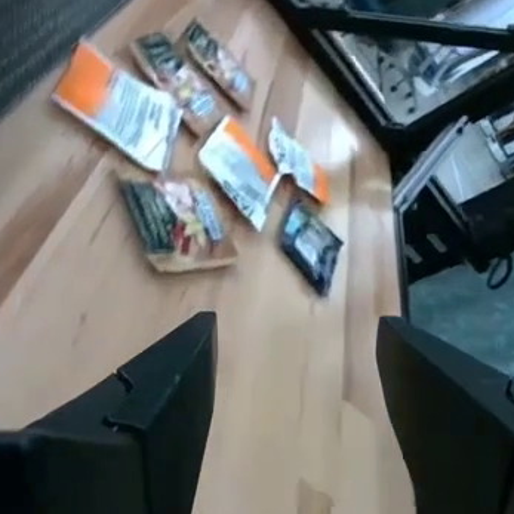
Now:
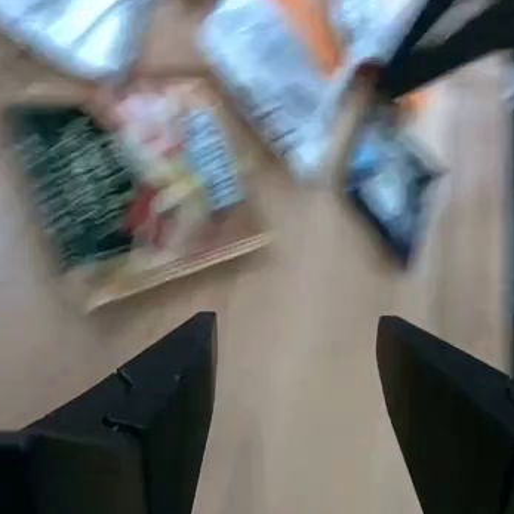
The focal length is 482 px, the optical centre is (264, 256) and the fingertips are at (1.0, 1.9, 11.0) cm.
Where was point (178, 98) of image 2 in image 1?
[190, 185]
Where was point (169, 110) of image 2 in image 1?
[187, 190]
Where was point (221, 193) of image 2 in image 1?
[213, 233]
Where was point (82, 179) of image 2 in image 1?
[152, 215]
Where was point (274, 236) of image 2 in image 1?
[240, 260]
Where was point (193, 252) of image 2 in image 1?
[201, 259]
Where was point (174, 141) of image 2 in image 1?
[189, 205]
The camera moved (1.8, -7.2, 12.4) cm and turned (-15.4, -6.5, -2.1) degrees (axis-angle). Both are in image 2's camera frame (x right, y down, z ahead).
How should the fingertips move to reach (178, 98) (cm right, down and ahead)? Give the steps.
Same point in image 1: (190, 185)
Lens distortion: small
Corrected for the turn = (190, 185) rotated by (15.4, 6.5, 2.1) degrees = (247, 43)
Parallax in x = 247 - 178 = 69 px
Pixels from centre = 247 - 264 = -17 px
Depth = (focal length * move right - pixels from centre * move ahead) / parallax = (482 * 1.8 - (-17) * 12.4) / 69 = (867.6 - (-210.8)) / 69 = 1078.4 / 69 = 15.6 cm
Right of the camera = (x - centre x) * depth / focal length = (178 - 264) * 15.6 / 482 = -2.8 cm
Down from the camera = (y - centre y) * depth / focal length = (98 - 256) * 15.6 / 482 = -5.1 cm
From the fingertips = (right, down, depth) - fingertips = (-2.8, -5.1, 15.6) - (1.0, 1.9, 11.0) = (-3.8, -7.0, 4.6) cm
Would closing now pinch that exact spot? no
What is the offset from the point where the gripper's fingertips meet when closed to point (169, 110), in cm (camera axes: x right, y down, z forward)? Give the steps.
Same point in image 1: (187, 190)
Lens distortion: small
Corrected for the turn = (187, 190) rotated by (15.4, 6.5, 2.1) degrees = (244, 49)
Parallax in x = 244 - 169 = 75 px
Pixels from centre = 244 - 264 = -20 px
Depth = (focal length * move right - pixels from centre * move ahead) / parallax = (482 * 1.8 - (-20) * 12.4) / 75 = (867.6 - (-248)) / 75 = 1115.6 / 75 = 14.9 cm
Right of the camera = (x - centre x) * depth / focal length = (169 - 264) * 14.9 / 482 = -2.9 cm
Down from the camera = (y - centre y) * depth / focal length = (110 - 256) * 14.9 / 482 = -4.5 cm
From the fingertips = (right, down, depth) - fingertips = (-2.9, -4.5, 14.9) - (1.0, 1.9, 11.0) = (-3.9, -6.4, 3.9) cm
Would closing now pinch that exact spot? no
